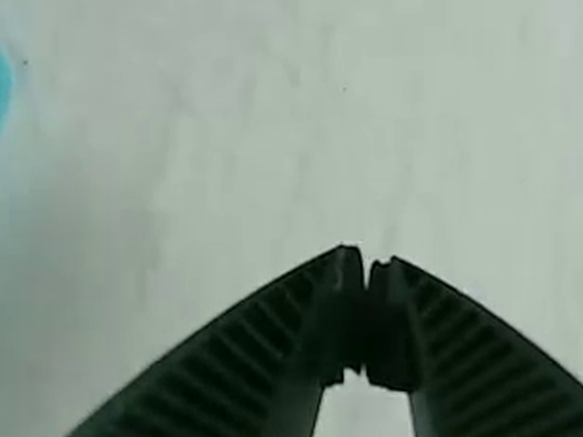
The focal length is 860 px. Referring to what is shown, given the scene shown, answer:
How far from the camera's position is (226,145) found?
25.0 centimetres

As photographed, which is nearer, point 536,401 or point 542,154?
point 536,401

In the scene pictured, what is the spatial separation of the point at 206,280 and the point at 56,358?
0.139 feet

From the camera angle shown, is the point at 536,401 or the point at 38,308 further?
the point at 38,308

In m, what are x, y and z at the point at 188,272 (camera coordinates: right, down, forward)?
(-0.028, 0.014, 0.241)

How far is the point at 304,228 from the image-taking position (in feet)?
0.801

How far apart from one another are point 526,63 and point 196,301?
4.76 inches

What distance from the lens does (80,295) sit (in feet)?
0.789

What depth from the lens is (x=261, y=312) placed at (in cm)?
12.0

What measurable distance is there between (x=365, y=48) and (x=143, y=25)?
66mm

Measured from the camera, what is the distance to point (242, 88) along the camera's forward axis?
25.4 cm

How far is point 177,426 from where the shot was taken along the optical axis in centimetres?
9.7

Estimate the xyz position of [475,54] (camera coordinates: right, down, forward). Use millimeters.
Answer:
(56, -50, 258)

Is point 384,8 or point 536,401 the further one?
point 384,8

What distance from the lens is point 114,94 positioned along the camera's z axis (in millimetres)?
253

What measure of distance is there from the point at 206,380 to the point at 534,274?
15.9 centimetres

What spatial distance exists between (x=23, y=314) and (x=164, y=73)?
7.6 centimetres

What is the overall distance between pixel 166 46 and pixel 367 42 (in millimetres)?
60

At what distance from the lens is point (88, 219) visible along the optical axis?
24.5 cm

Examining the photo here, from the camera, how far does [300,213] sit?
0.805 ft

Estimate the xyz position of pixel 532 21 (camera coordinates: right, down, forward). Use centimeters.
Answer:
(7.5, -6.1, 26.0)
